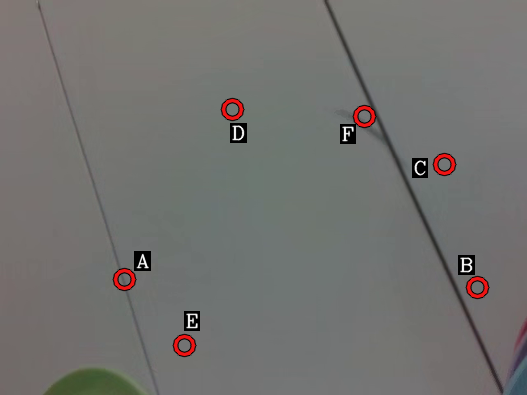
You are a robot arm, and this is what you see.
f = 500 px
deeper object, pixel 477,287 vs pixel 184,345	Pixel 184,345.
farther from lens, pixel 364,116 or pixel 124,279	Pixel 124,279.
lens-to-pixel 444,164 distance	44.1 cm.
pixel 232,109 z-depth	55.6 cm.
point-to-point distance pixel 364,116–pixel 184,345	34.1 cm.
